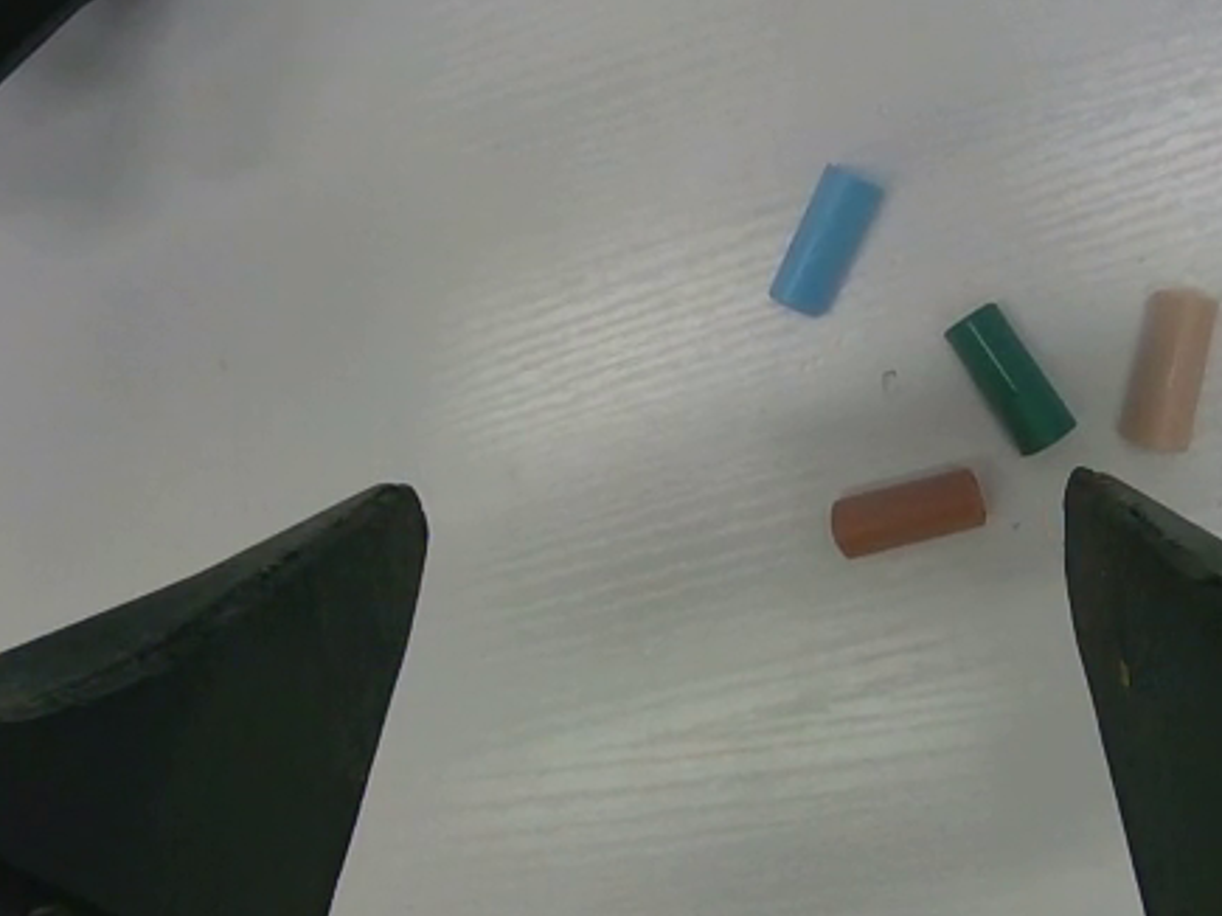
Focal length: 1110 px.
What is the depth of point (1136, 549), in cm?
11.8
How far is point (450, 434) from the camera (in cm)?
25.8
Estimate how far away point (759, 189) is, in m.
0.236
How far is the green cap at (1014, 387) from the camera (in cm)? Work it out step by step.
Actual size ≈ 3.0 cm
Opposite edges: (967, 316), (1051, 442)
Apparent size = √((1051 - 967)² + (442 - 316)²) = 151 px
Depth = focal length · actual size / apparent size = 1110 · 3.0 / 151 = 22.1 cm
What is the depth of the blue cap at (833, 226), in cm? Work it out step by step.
Actual size ≈ 3.0 cm
Opposite edges: (795, 311), (857, 175)
Apparent size = √((857 - 795)² + (311 - 175)²) = 149 px
Depth = focal length · actual size / apparent size = 1110 · 3.0 / 149 = 22.3 cm
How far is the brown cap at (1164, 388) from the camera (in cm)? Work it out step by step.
Actual size ≈ 3.1 cm
Opposite edges: (1152, 446), (1185, 290)
Apparent size = √((1185 - 1152)² + (446 - 290)²) = 159 px
Depth = focal length · actual size / apparent size = 1110 · 3.1 / 159 = 21.6 cm
